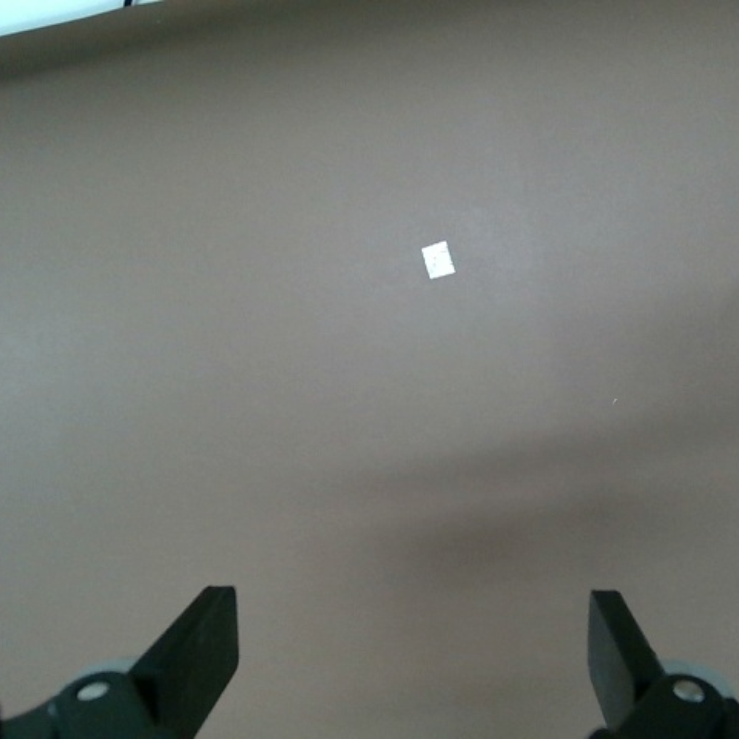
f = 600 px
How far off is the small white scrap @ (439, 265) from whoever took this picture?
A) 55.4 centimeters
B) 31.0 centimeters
A)
